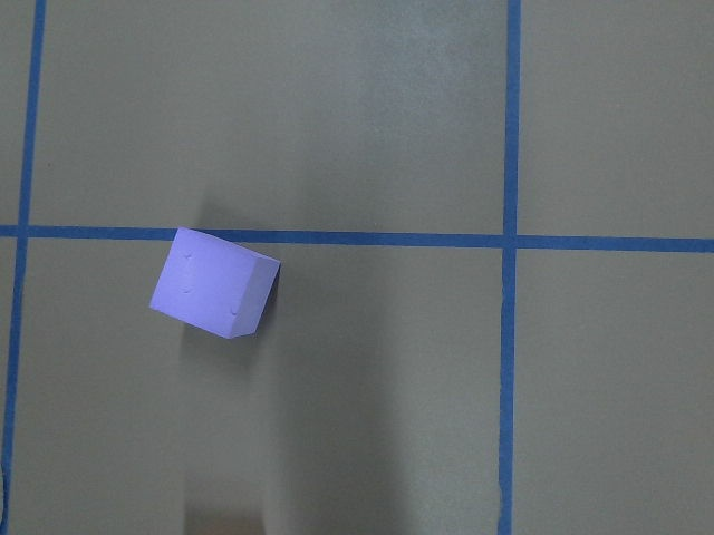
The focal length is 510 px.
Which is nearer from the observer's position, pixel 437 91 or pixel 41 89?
pixel 437 91

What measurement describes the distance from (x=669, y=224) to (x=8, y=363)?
0.539 metres

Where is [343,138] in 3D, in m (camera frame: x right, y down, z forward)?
(-0.011, -0.101, 0.410)

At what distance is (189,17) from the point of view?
43.0 centimetres

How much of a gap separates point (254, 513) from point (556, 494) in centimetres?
22.9

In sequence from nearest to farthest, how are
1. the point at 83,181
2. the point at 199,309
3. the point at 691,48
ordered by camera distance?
the point at 199,309
the point at 691,48
the point at 83,181

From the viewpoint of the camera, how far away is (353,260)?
15.89 inches

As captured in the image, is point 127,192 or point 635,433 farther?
point 127,192

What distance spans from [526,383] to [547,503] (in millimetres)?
88

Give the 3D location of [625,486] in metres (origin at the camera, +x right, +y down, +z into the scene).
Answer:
(0.195, 0.161, 0.373)

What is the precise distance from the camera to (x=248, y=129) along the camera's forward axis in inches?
16.48

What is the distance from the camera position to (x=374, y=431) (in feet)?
1.294

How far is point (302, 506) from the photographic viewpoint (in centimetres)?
39.7

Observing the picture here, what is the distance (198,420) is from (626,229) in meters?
0.361

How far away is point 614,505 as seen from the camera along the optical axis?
37.3cm

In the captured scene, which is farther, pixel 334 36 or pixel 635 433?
pixel 334 36

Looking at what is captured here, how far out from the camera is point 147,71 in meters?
0.431

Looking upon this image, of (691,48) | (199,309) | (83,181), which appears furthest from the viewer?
(83,181)

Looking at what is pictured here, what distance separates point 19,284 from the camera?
0.434 metres

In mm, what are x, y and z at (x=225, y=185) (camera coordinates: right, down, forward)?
(-107, -65, 418)

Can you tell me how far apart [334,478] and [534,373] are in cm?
17.2

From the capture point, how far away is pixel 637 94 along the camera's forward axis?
0.386m

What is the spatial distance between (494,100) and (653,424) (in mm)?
267
